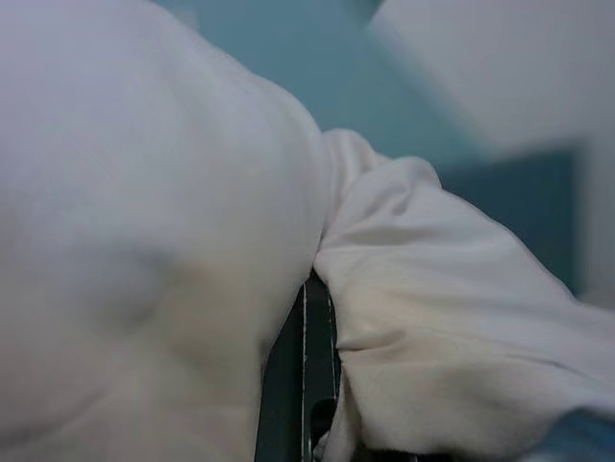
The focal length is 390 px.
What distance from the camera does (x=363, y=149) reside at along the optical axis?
0.482 feet

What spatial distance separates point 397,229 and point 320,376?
0.198 feet

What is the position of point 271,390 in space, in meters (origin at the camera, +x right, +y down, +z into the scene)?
(-0.006, 0.026, 0.064)

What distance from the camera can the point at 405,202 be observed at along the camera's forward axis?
0.13 meters

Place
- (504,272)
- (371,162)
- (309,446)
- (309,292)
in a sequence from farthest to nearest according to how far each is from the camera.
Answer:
(371,162)
(504,272)
(309,292)
(309,446)

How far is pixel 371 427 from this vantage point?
60 millimetres

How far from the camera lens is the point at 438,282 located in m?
0.10

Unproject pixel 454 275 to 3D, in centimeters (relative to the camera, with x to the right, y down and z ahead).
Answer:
(3.7, 1.2, 10.2)

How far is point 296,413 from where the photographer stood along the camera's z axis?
0.06 meters

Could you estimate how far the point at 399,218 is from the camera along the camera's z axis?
12.0 centimetres

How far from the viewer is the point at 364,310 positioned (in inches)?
3.12

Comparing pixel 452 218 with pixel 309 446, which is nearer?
pixel 309 446

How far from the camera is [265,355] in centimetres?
7.6

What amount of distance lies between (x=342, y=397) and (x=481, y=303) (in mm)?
46

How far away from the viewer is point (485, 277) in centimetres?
10.4

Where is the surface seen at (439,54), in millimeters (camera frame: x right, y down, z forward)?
(275, -375, 839)

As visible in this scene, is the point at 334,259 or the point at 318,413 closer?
the point at 318,413

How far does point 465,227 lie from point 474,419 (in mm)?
73

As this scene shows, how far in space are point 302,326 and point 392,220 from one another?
0.181 feet

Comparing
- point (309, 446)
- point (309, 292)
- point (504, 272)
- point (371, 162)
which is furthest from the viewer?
point (371, 162)

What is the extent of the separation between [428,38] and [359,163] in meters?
0.81
